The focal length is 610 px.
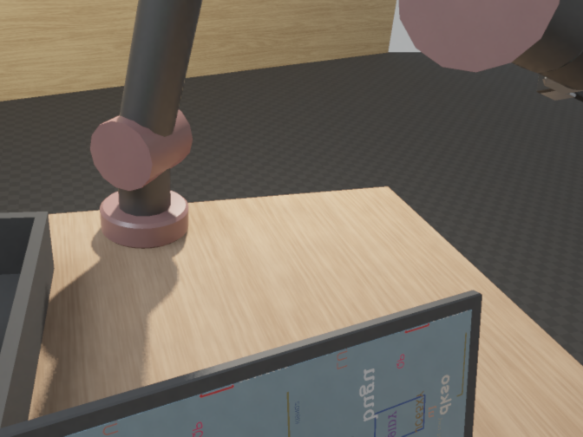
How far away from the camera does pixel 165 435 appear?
0.972ft

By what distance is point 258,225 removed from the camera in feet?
2.749

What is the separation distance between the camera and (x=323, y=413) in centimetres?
34.4

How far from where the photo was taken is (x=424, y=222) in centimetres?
88.9

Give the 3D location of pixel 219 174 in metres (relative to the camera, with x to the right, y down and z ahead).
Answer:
(-0.349, -0.211, 2.943)

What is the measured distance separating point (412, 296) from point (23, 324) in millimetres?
423

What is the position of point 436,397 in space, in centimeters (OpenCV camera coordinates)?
(9.2, 11.3, 38.9)

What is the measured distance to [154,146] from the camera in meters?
0.700

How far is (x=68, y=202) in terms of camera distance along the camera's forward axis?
8.426 ft

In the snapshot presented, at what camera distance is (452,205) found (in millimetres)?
2868

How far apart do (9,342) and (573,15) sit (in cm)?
46.4

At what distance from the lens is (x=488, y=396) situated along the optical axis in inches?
23.08

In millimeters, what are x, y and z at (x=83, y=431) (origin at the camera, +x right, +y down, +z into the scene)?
(-94, 96, 274)

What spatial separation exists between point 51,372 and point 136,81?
0.319 meters

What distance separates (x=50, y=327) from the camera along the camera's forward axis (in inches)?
24.18

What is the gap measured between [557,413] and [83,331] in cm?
46.3
